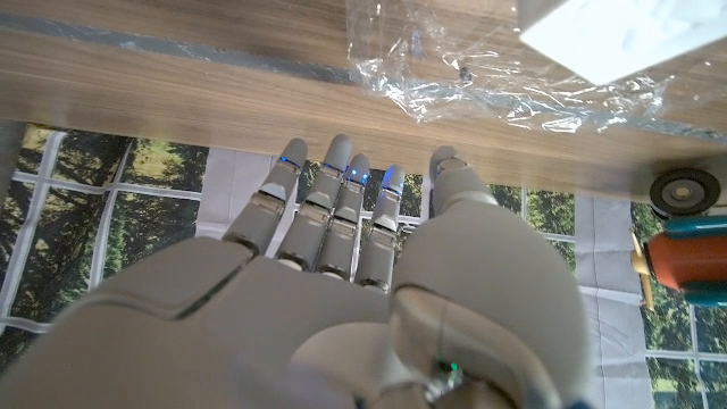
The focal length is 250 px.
From where the picture was taken, pixel (636,53) is about 3.4 in away.
Comparing pixel (70,227) with pixel (666,47), the nearer to the camera is pixel (666,47).
Between pixel (521,44) and pixel (290,85), the one that comes first in depth is pixel (521,44).
The range from the camera to pixel (289,49) is 7.2 in.
The depth of pixel (653,83) is 7.1 in.
The distance of pixel (636,53) from pixel (653,83) is about 5.9 in.
